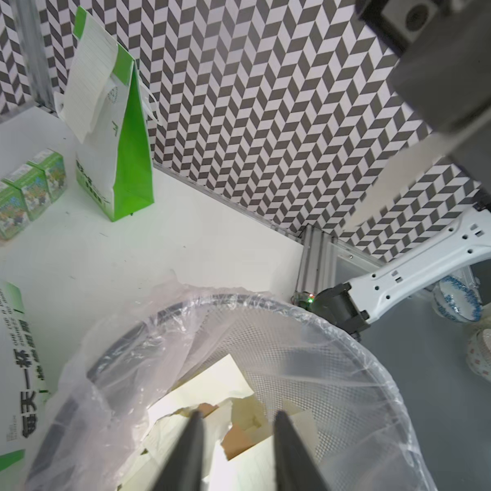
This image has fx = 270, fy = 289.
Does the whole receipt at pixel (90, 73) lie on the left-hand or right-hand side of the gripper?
From what I can see, left.

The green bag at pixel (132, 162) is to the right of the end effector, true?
No.

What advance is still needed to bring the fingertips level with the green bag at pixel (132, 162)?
41.7 cm ahead.

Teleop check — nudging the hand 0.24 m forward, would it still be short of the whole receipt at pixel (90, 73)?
Yes.

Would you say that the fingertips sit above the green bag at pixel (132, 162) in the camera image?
No.

